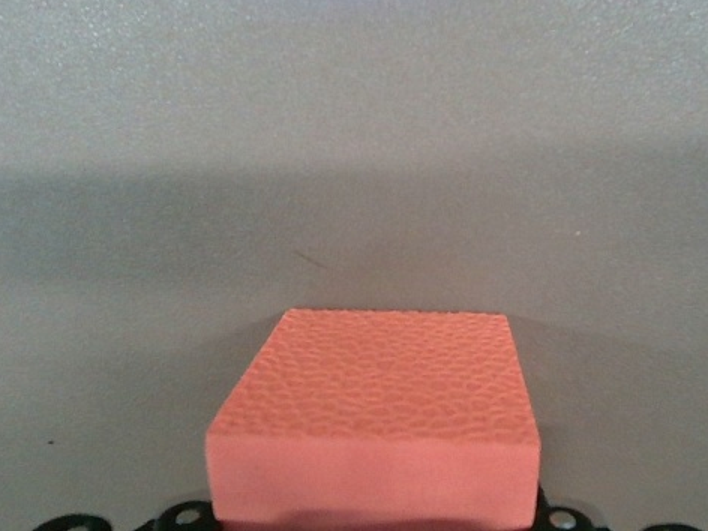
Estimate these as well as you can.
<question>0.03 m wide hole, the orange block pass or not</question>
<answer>nope</answer>
